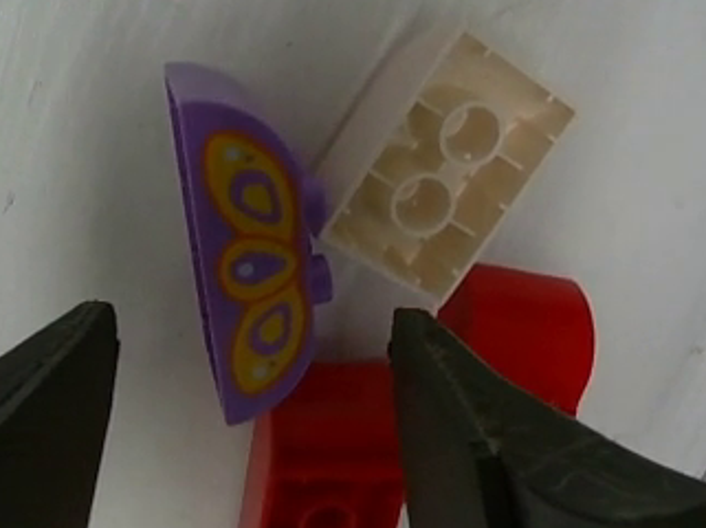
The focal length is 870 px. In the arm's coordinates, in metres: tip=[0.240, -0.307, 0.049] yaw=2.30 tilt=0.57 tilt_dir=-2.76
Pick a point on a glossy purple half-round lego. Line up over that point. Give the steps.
Glossy purple half-round lego: at (249, 269)
Spot straight below the gripper: (244, 315)
Gap right in the picture ≈ 0.001 m
Gap up in the picture ≈ 0.009 m
Picture right, in the arm's axes = (cos(yaw), sin(yaw)) = (cos(2.30), sin(2.30)) = (-0.666, 0.746)
Picture up, in the arm's axes = (-sin(yaw), cos(yaw)) = (-0.746, -0.666)
Move = gap right × picture right + gap up × picture up = 0.001 × (-0.666, 0.746) + 0.009 × (-0.746, -0.666) = (-0.007, -0.005) m
Target = tip + move = (0.240, -0.307) + (-0.007, -0.005) = (0.233, -0.312) m
Length of the move = √((-0.007)² + (-0.005)²) = 0.009 m
Lined up before the move (within 0.02 m)? 0.009 < 0.02, so yes
